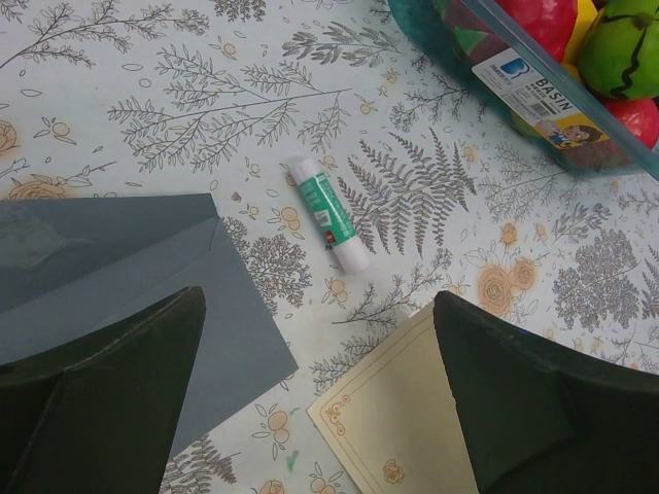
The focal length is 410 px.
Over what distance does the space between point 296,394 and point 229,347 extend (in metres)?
0.054

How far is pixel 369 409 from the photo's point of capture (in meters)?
0.280

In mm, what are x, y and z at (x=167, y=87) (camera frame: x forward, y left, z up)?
(248, 95, 101)

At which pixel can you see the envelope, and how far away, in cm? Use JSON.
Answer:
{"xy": [113, 267], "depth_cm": 22.2}

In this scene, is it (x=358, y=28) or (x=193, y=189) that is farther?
(x=358, y=28)

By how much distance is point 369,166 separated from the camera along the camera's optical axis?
1.004 feet

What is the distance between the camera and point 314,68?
0.971 ft

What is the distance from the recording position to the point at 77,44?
229mm

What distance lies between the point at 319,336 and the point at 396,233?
0.099m

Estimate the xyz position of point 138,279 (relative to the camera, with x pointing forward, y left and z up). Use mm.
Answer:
(227, 103, -16)

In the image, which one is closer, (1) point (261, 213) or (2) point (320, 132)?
(1) point (261, 213)

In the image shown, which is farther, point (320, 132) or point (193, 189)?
point (320, 132)

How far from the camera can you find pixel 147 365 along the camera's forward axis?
4.03 inches

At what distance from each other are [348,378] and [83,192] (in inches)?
7.84

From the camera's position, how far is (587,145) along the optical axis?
0.352 metres

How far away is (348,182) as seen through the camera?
29.6 centimetres

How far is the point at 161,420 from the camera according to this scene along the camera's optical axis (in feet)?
0.365

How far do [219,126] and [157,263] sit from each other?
9.7cm
